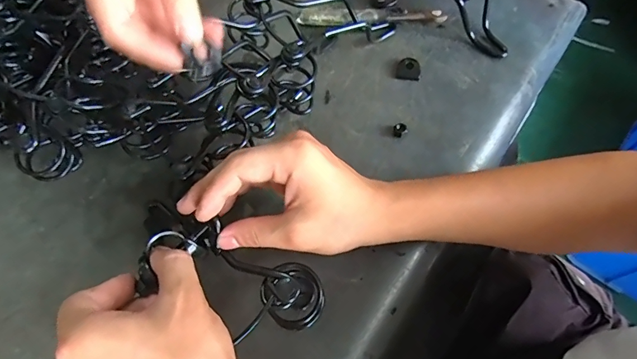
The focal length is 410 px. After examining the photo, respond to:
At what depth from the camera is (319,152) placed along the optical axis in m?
0.275

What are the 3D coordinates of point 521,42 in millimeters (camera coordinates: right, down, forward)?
(227, -152, 457)

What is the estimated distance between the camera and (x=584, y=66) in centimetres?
129.6

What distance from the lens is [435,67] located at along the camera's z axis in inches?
17.83

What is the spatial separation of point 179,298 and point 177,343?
0.088ft

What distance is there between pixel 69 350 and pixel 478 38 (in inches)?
18.59

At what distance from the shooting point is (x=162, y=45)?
0.289 meters

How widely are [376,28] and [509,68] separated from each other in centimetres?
15.4

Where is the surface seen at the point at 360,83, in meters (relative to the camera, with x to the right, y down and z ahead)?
(0.045, -0.104, 0.444)

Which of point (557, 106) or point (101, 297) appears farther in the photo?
point (557, 106)

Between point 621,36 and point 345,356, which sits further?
point 621,36

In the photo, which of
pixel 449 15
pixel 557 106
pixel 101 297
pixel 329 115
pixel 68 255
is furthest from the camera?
pixel 557 106

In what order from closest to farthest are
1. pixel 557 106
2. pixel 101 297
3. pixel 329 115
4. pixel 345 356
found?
pixel 101 297, pixel 345 356, pixel 329 115, pixel 557 106

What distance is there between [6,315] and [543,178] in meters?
0.452

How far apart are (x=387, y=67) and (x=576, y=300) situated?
12.73 inches

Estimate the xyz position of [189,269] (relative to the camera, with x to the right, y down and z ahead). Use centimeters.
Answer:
(-8.1, 5.7, 26.0)

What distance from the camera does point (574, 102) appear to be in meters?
1.300

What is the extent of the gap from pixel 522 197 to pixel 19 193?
0.446 m

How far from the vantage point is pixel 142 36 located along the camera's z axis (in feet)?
0.936

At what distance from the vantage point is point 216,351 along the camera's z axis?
22.8 centimetres

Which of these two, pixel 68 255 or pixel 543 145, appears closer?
pixel 68 255

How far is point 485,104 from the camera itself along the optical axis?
1.398 feet

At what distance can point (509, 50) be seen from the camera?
1.482 feet
